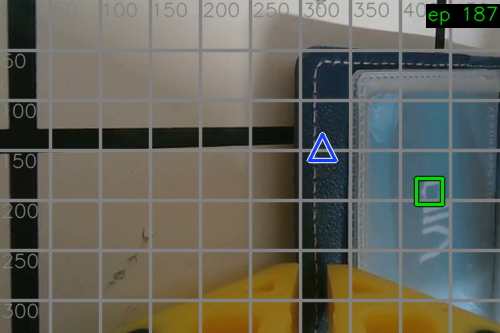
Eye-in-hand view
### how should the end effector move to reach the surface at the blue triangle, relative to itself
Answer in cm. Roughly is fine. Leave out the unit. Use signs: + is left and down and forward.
[0, -3, 1]

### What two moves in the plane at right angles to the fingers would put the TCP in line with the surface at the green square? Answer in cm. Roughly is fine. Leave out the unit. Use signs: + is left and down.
[-3, -1]

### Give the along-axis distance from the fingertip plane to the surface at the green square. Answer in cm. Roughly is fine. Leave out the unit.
2

